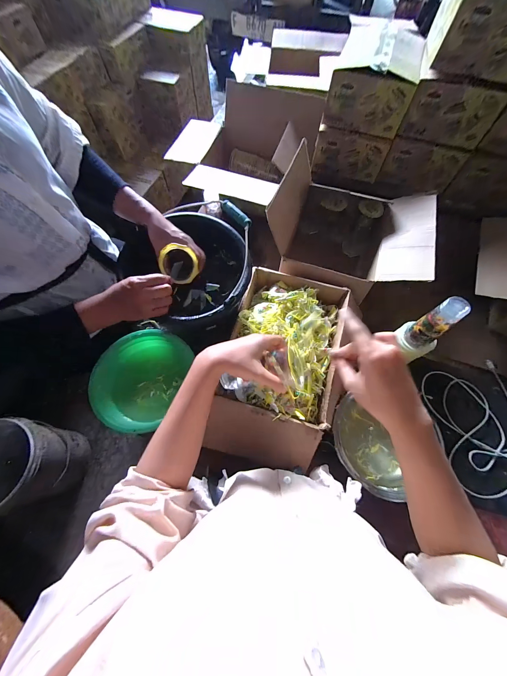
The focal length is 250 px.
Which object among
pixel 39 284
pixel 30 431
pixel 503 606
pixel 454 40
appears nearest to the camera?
pixel 503 606

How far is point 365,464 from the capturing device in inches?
21.54

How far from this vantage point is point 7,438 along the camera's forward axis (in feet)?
3.206

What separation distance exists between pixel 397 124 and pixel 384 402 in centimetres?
92.9

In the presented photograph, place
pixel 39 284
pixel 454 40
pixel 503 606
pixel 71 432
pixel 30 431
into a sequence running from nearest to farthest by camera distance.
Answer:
1. pixel 503 606
2. pixel 39 284
3. pixel 454 40
4. pixel 30 431
5. pixel 71 432

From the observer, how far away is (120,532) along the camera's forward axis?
0.758 feet

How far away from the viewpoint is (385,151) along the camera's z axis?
0.816m

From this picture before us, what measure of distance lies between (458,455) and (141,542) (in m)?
0.668

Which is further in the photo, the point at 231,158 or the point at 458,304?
the point at 231,158

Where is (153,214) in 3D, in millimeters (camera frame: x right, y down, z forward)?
(-202, -249, 496)

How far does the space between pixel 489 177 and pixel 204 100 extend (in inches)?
71.92

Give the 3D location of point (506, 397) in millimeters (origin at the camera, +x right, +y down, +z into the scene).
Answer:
(655, 154, 637)

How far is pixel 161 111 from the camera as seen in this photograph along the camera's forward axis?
1.448 m

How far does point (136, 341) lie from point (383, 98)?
3.211 feet

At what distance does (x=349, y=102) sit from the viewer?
29.24 inches

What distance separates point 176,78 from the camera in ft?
4.600

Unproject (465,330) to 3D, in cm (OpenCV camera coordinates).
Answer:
(67.1, -2.4, 77.6)

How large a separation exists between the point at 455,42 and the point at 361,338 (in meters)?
0.897

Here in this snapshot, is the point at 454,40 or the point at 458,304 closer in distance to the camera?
the point at 458,304

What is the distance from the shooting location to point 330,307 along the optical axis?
614 mm

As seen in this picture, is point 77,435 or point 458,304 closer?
point 458,304

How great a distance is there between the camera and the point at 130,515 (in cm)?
24.3

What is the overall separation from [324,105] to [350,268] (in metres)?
0.509
